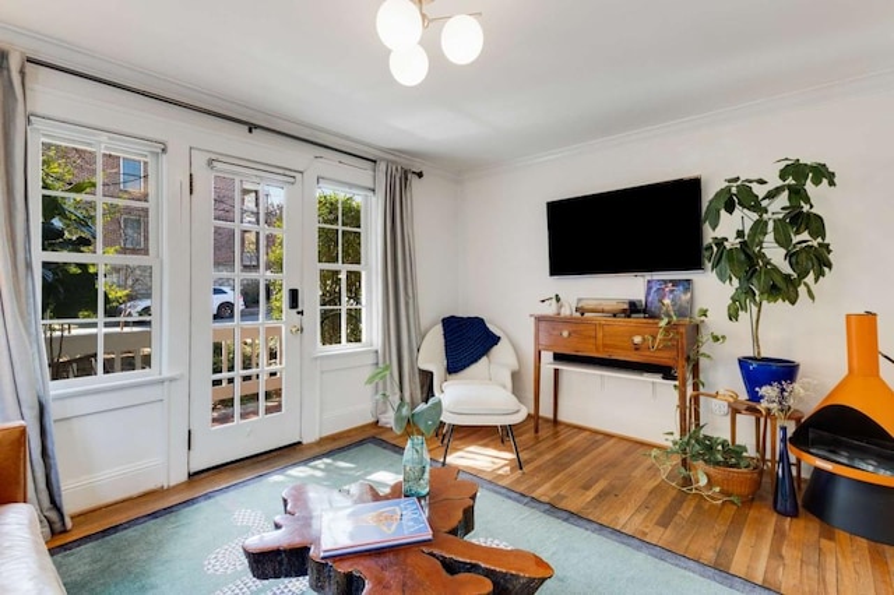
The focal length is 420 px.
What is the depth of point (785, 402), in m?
2.250
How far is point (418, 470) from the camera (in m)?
1.520
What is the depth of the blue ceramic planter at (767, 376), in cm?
238.1
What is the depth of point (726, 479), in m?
2.305
